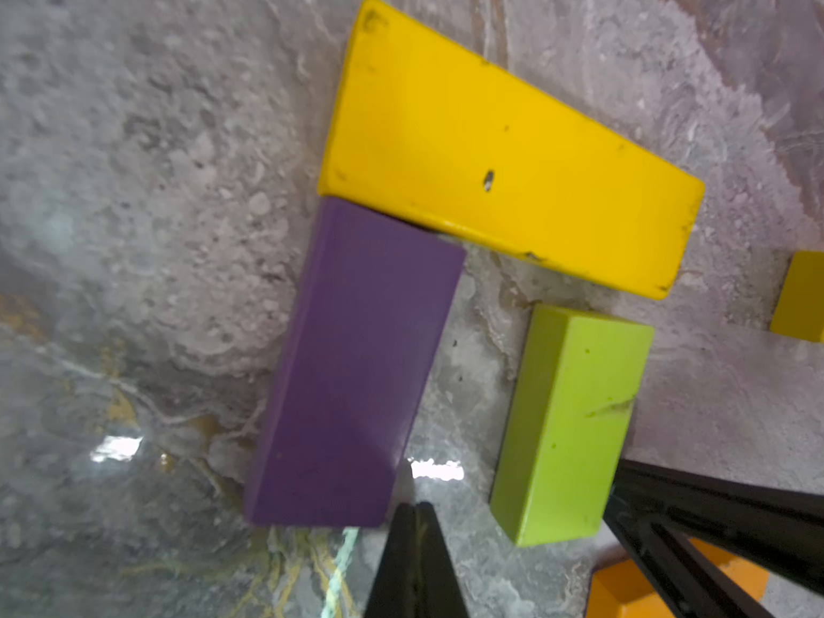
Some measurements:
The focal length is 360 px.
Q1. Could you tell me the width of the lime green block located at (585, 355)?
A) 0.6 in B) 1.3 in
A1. B

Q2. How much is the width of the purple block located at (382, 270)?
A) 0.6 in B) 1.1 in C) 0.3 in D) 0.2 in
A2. B

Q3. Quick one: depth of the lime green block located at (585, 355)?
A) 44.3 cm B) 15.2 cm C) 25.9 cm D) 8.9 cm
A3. D

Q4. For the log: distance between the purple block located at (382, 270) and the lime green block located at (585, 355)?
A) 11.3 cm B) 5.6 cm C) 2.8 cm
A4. B

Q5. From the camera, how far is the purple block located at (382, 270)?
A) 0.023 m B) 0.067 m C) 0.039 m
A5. B

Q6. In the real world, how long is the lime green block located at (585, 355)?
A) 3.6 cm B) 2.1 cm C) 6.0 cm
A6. C

